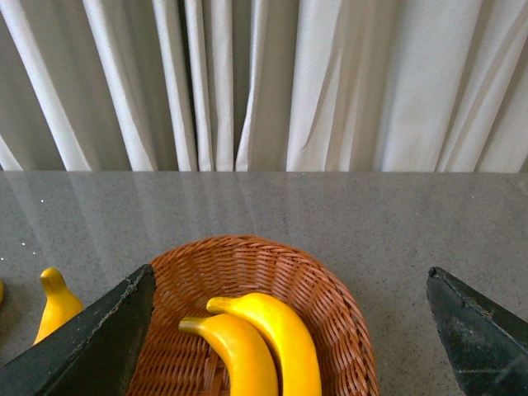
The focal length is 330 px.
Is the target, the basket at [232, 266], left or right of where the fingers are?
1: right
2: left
2
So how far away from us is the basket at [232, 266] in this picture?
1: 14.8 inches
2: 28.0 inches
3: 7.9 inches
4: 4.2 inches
1
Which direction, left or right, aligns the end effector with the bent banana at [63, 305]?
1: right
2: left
2
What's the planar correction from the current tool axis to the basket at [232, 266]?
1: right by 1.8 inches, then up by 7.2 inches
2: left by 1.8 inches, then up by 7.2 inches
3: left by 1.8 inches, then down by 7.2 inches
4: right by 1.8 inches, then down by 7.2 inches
3
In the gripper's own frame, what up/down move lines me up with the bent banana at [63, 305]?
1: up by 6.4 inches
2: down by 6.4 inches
2
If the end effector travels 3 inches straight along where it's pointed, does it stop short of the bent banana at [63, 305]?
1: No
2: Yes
2
